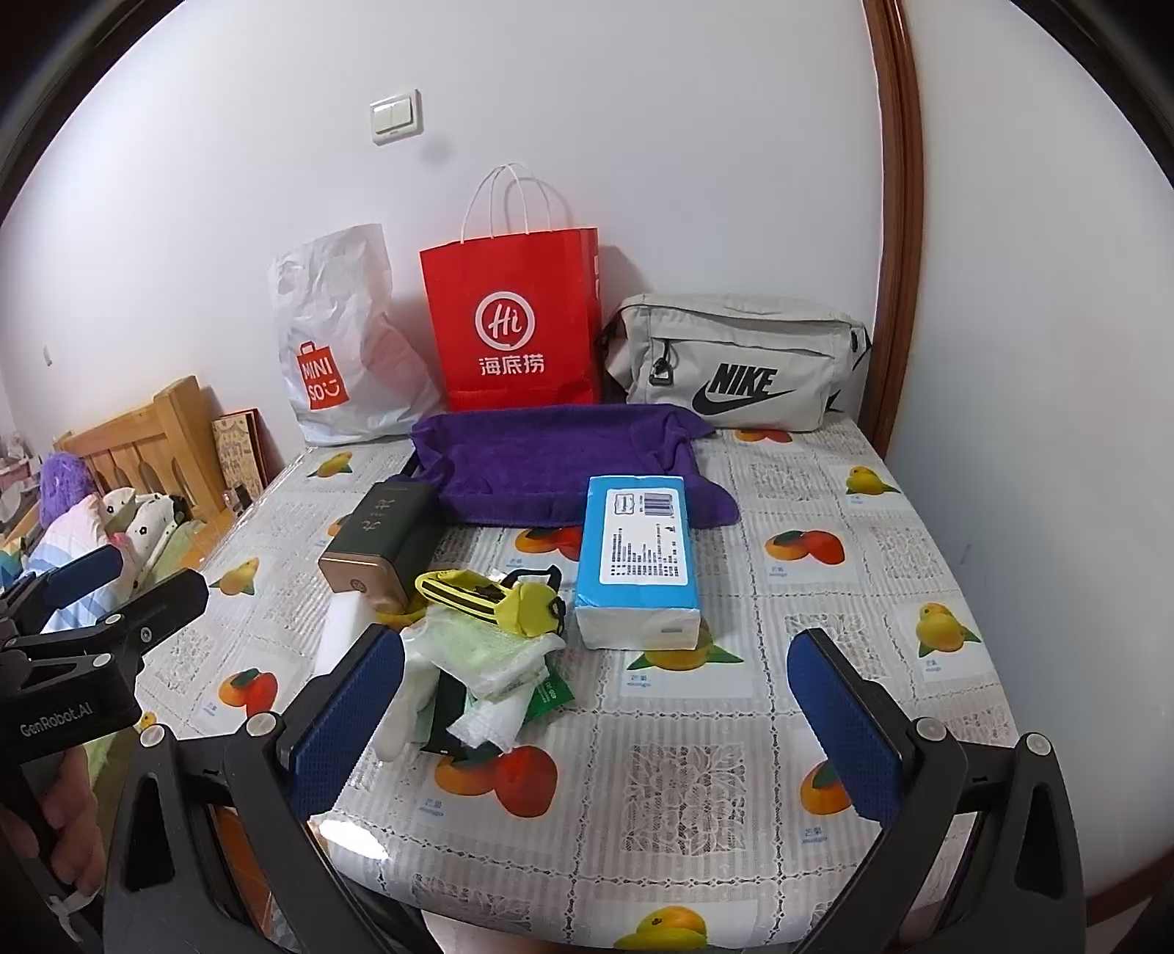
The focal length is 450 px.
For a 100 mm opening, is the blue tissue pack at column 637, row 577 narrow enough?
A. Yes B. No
A

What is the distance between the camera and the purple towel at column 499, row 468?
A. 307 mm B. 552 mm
B

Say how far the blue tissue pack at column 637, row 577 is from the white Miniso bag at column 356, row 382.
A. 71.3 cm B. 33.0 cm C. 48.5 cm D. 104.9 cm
C

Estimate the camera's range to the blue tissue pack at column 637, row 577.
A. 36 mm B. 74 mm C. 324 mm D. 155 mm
C

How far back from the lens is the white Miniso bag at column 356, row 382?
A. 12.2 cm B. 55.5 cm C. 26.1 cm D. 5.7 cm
B

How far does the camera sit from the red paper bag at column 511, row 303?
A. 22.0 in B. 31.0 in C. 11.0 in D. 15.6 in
A

